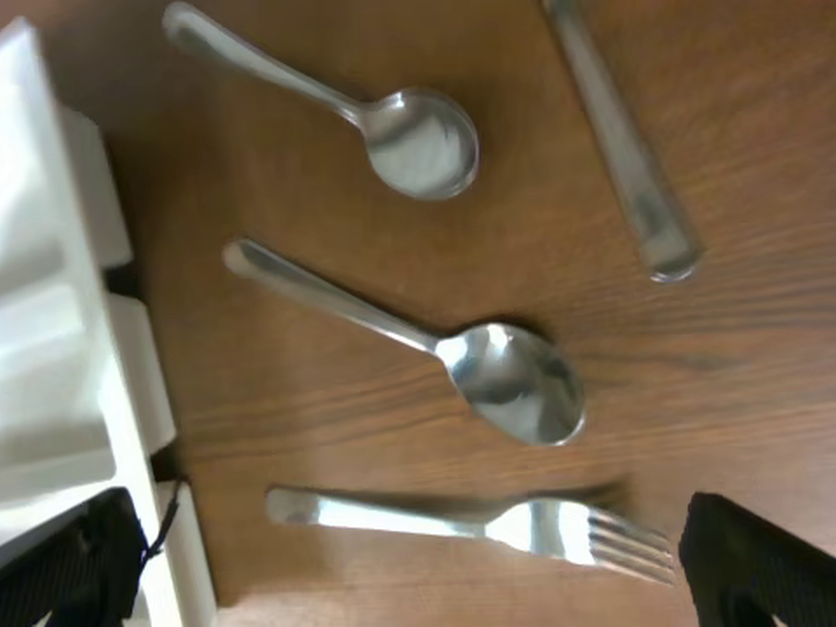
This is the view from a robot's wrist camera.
In the picture, is moving to the metal fork at (x=552, y=528) from the centre a move towards or away from the right edge?
=> Towards
Compared with the metal fork at (x=552, y=528), does the spoon at (x=518, y=384) have more room between it and the photo's bottom edge?
=> Yes
In a y-up frame laid over the photo, is the y component of the offset vector from the spoon at (x=518, y=384) toward the metal fork at (x=552, y=528) positive or negative?
=> Negative
